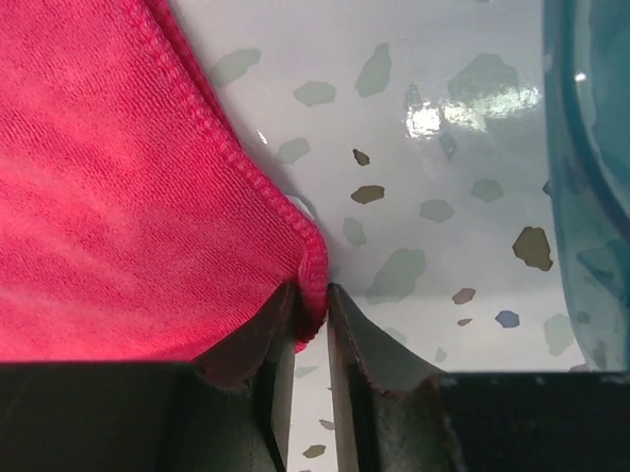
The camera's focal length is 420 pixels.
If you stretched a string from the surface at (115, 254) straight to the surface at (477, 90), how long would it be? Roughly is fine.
Somewhere around 0.13 m.
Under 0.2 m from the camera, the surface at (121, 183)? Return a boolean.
true
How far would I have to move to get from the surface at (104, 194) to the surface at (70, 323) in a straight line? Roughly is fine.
About 0.07 m apart.
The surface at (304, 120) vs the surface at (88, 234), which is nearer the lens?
The surface at (304, 120).
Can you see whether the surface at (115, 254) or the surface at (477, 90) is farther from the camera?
The surface at (115, 254) is the more distant one.
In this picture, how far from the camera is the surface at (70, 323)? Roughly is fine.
That's 0.17 m.
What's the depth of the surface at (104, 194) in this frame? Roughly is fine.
Approximately 0.14 m.
